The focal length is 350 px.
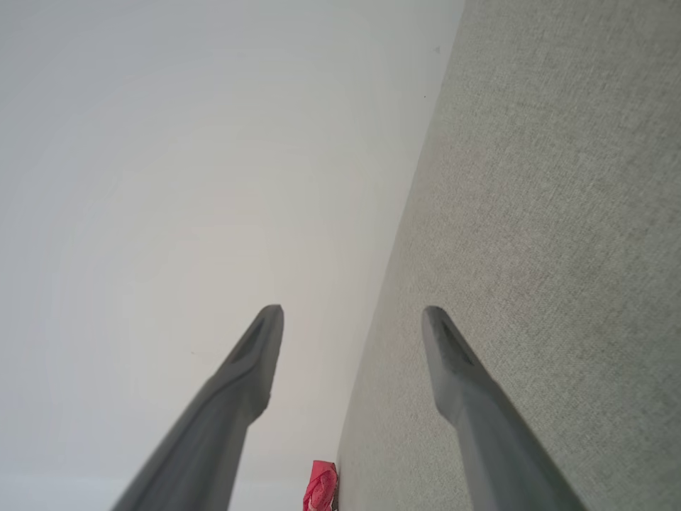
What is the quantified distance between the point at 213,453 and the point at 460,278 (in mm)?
202

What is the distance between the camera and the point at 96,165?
0.56 metres

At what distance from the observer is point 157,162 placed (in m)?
0.57

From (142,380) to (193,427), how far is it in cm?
89.1

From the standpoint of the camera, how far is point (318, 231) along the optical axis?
0.65 m

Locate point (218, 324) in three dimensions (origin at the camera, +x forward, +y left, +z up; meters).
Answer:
(0.744, 0.254, -0.145)

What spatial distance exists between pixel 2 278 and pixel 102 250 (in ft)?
0.70

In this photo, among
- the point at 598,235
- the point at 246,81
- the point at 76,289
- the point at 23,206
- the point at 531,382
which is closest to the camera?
the point at 598,235

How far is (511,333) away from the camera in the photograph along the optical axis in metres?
0.18

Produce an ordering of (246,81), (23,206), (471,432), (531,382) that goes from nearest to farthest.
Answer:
(471,432)
(531,382)
(246,81)
(23,206)

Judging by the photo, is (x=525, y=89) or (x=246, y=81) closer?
(x=525, y=89)

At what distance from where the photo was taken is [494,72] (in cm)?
23.1

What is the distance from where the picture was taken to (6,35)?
0.46 meters

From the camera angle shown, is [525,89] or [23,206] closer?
[525,89]

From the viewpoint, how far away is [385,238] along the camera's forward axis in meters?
0.66

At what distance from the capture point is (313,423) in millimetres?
939

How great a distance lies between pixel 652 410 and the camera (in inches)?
4.51

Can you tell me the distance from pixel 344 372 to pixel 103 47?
75.6cm

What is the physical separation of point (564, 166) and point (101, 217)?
0.68 meters

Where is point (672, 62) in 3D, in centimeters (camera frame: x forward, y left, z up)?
(11.6, -11.7, 6.8)

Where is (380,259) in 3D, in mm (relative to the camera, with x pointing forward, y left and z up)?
(687, -78, -8)

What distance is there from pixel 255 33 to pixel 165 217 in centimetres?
33.1

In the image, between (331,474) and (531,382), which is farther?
(331,474)
